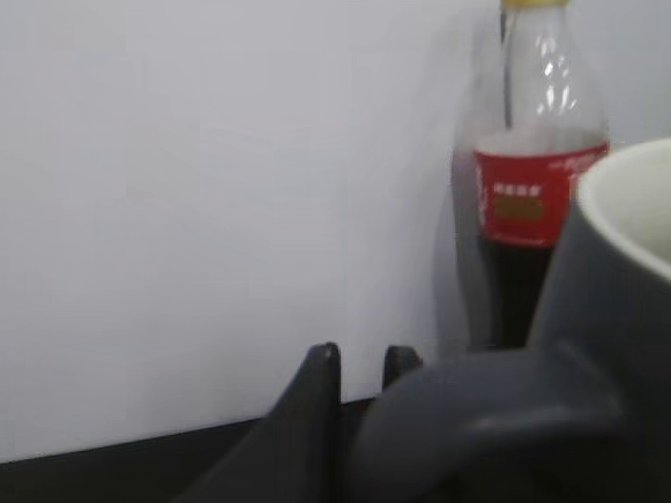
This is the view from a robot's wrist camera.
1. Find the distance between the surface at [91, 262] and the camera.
Its depth is about 306 millimeters.
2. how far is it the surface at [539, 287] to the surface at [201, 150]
roughly 181 millimeters
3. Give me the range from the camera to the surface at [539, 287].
Estimated at 269 millimeters.
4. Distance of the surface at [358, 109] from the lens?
It's about 292 millimeters away.
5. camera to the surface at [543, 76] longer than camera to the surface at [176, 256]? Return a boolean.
False
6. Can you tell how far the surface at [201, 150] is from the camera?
The surface at [201, 150] sits about 292 millimeters away.
